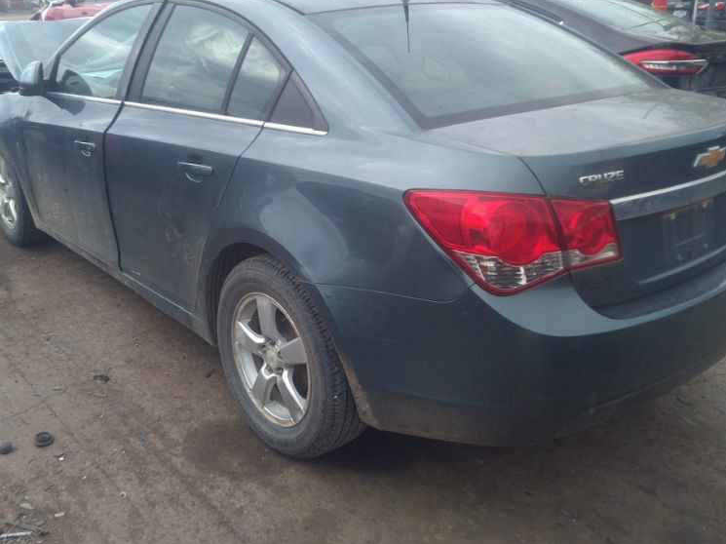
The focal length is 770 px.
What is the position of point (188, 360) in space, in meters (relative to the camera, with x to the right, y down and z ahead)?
(-0.85, 0.43, 3.74)

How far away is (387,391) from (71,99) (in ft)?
8.29

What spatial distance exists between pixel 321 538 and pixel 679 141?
170 cm

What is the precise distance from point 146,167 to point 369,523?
5.62ft

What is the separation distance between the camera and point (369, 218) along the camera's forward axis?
2337mm

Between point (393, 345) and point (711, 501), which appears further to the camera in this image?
point (711, 501)

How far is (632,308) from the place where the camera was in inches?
92.7

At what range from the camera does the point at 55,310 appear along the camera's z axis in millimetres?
4240

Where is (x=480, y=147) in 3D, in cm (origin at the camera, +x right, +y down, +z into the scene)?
(34, -36, 228)

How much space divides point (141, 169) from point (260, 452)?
130 cm

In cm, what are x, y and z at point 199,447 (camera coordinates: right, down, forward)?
(-65, 69, 304)

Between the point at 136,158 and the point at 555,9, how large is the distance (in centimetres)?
456

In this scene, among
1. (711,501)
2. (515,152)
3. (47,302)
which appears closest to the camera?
(515,152)

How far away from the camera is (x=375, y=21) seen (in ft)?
9.75

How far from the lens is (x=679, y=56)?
20.1 ft

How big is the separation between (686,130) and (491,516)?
143 centimetres

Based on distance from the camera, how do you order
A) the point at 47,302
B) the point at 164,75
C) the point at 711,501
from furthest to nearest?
the point at 47,302 → the point at 164,75 → the point at 711,501

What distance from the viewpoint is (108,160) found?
3.50 m

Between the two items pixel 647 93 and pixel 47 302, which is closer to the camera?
pixel 647 93

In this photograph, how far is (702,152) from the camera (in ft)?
8.24

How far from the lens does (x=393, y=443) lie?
3.09 meters

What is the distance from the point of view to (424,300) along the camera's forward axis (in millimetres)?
2259
